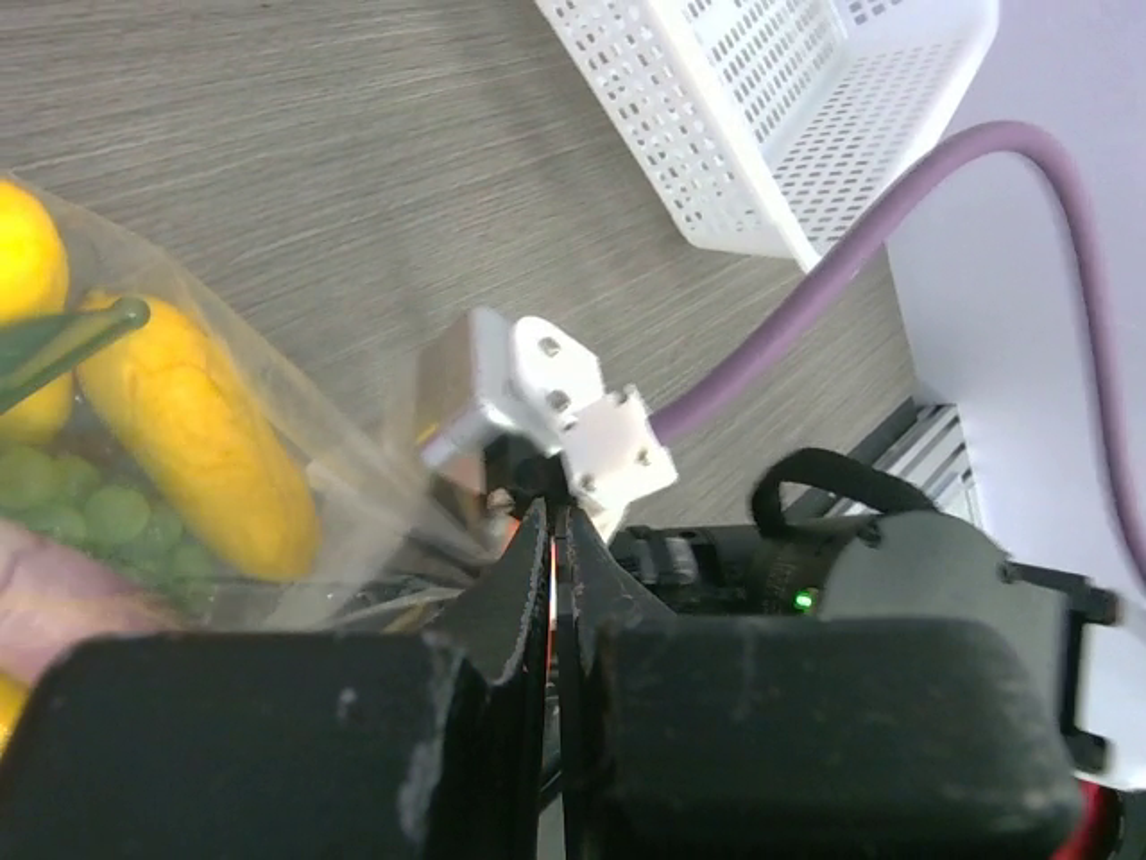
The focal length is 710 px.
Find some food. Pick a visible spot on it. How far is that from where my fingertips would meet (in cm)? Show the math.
Where the fingertips would meet: pixel (558, 520), depth ~ 14.9 cm
Food: pixel (165, 389), depth ~ 27.0 cm
Ahead = object depth - fingertip depth = 27.0 - 14.9 = 12.1 cm
Right of the fingertips ~ -15.5 cm
Down from the fingertips ~ -3.5 cm
Straight-line distance = sqrt(ahead**2 + right**2 + down**2) = sqrt(12.1**2 + (-15.5)**2 + (-3.5)**2) = 20.0 cm
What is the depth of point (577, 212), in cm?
40.7
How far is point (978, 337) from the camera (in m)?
0.65
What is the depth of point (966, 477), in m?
0.71
